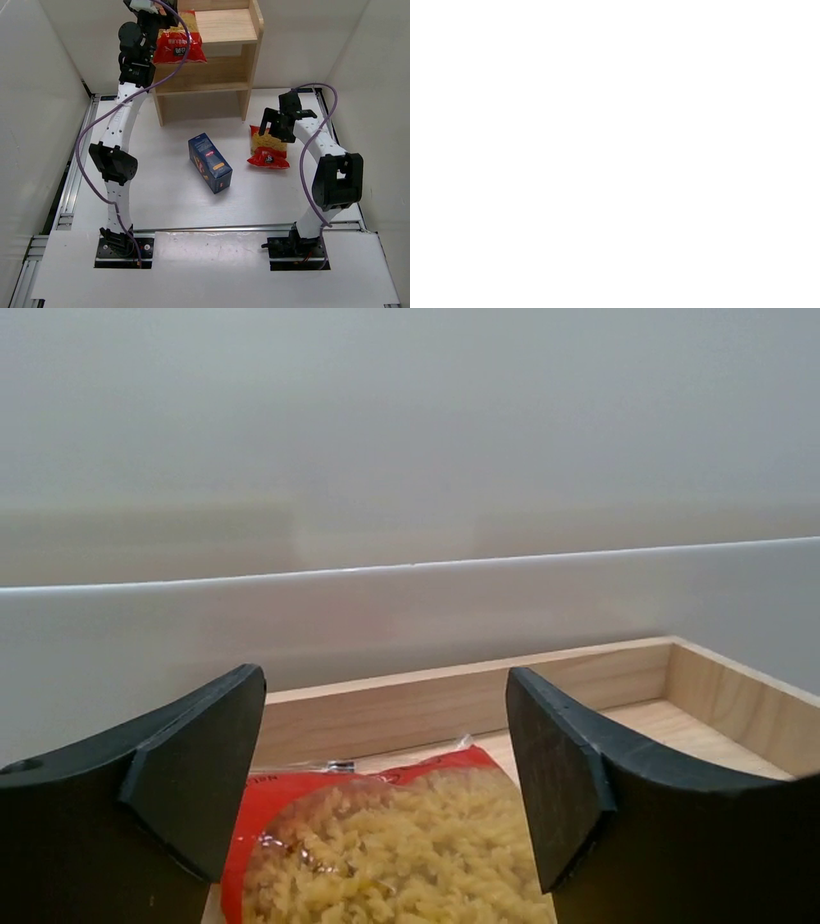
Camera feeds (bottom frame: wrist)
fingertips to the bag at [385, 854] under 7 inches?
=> yes
